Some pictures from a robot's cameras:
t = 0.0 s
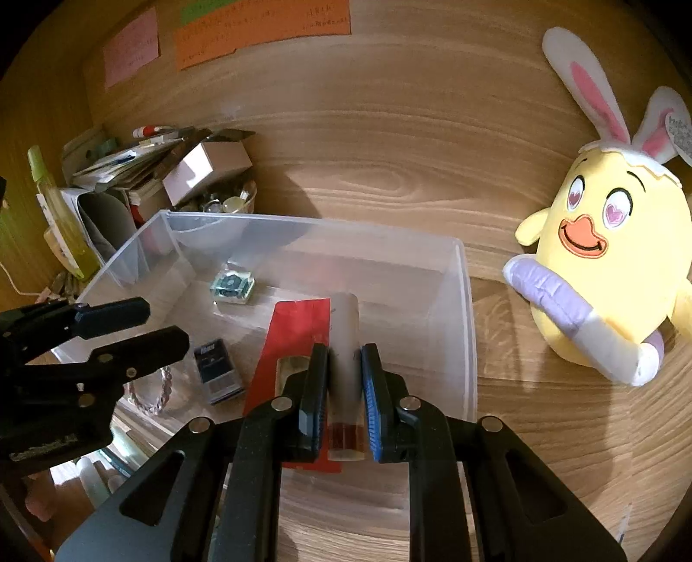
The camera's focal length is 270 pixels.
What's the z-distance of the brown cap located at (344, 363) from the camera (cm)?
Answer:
11.3 cm
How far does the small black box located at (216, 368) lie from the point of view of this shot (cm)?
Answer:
16.8 cm
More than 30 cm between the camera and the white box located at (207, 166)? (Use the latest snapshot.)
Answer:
nope
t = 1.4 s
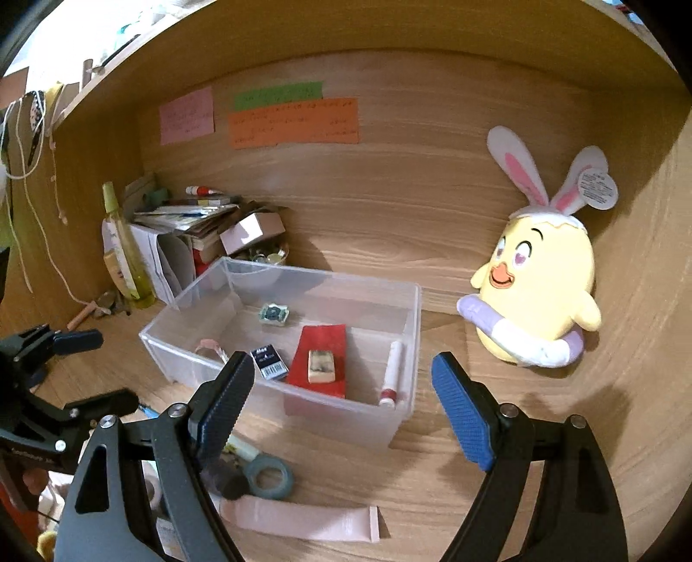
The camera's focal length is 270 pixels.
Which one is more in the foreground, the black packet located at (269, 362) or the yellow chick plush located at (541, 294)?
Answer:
the yellow chick plush
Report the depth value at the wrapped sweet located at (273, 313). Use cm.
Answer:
33.5 cm
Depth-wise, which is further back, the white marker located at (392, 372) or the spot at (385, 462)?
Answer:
the white marker located at (392, 372)
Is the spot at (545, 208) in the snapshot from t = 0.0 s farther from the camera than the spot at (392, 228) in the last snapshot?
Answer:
nope
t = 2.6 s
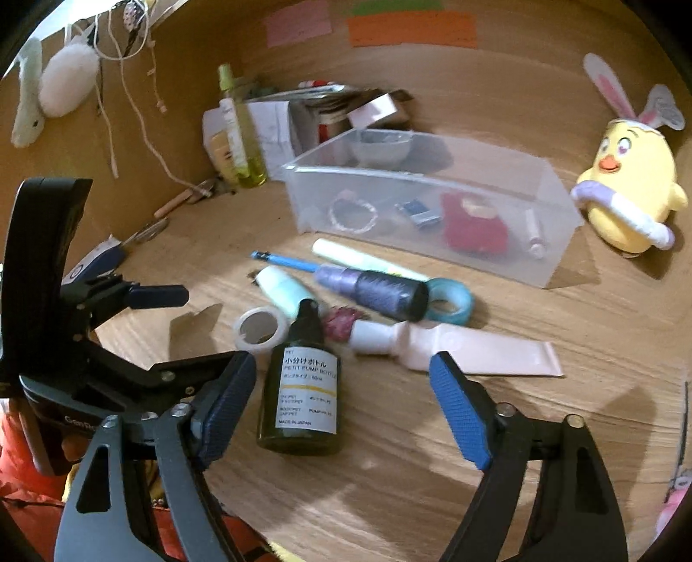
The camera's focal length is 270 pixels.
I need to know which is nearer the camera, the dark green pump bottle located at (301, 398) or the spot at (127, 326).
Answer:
the dark green pump bottle located at (301, 398)
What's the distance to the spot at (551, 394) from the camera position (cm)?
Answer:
12.3 cm
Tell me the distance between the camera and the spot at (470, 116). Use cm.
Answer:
31.6 cm
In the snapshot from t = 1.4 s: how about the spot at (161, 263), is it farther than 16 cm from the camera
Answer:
yep
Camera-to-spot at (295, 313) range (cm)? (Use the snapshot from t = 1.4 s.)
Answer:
35.3 cm
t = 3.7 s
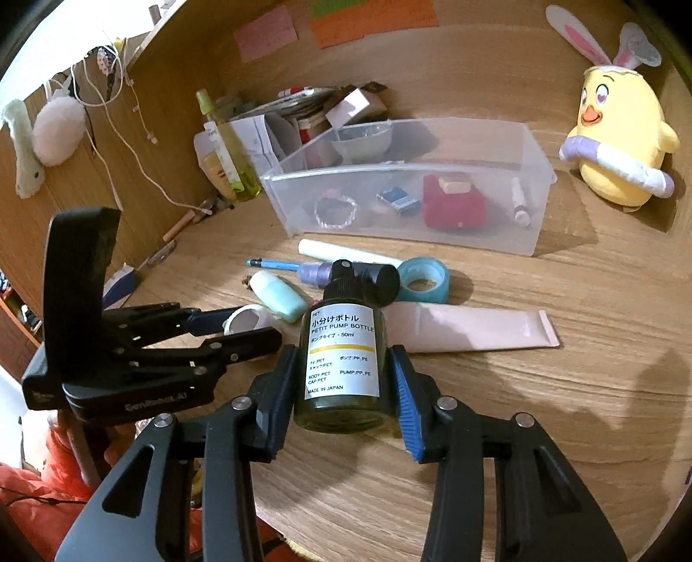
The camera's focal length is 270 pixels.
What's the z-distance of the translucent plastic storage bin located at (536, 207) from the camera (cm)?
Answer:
14.6 cm
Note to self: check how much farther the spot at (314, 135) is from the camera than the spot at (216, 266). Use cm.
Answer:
6.2 cm
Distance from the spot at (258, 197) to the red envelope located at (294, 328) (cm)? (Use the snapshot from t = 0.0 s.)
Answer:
18.6 cm
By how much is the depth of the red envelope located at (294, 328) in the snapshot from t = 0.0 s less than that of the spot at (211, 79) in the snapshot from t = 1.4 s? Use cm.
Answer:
10.3 cm
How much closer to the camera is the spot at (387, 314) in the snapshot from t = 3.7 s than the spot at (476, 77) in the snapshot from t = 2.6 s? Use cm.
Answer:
10.1 cm
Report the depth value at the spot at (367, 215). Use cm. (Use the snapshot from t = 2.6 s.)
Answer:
23.0 cm
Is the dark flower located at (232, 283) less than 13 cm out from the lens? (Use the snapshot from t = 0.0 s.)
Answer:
nope
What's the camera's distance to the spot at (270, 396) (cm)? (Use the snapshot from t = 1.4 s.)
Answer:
19.2 cm
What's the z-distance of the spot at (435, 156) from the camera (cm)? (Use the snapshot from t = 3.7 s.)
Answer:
29.7 cm
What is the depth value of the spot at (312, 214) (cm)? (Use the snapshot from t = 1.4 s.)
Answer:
39.2 cm
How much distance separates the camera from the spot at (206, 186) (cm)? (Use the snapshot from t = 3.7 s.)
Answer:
48.9 cm
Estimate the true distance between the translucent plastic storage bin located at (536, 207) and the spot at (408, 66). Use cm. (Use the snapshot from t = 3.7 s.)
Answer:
32.1 cm
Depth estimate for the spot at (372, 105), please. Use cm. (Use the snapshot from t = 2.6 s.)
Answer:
32.1 cm
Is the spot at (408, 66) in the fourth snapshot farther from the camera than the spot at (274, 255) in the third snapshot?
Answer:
yep
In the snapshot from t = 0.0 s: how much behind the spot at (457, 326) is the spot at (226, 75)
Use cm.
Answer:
7.0 cm
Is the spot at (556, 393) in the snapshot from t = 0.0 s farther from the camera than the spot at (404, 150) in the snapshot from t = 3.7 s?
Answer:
nope
